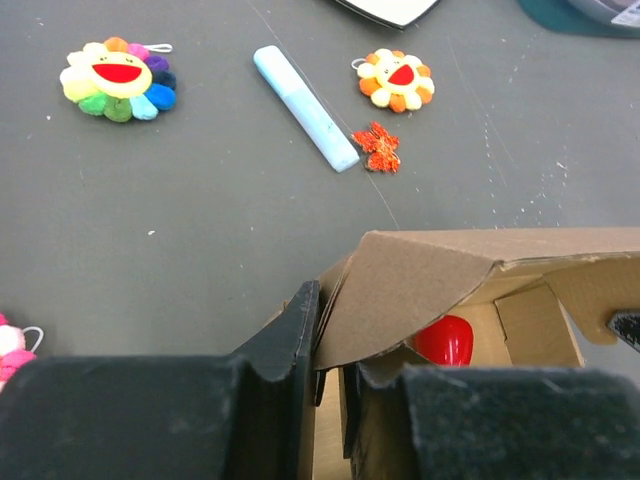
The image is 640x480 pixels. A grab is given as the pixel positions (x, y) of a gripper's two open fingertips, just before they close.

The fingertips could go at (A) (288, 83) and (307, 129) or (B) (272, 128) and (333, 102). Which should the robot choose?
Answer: B

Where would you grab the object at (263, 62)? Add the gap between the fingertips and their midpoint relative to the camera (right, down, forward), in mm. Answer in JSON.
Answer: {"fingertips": [[281, 122], [324, 104]], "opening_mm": 43, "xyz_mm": [-17, -101, 309]}

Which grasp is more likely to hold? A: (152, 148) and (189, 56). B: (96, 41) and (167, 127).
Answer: B

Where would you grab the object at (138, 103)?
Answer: [[49, 93], [188, 81]]

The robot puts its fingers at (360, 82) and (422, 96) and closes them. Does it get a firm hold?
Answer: No

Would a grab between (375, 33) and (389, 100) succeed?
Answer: No

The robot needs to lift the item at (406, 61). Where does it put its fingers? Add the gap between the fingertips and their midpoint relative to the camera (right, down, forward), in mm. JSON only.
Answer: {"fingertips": [[349, 60], [435, 112]], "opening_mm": 90, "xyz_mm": [60, -137, 347]}

